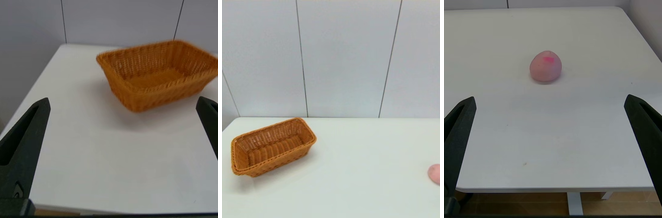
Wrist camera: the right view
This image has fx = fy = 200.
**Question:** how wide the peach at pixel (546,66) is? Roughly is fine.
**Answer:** 62 mm.

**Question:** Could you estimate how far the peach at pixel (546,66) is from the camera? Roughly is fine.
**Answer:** 360 mm.

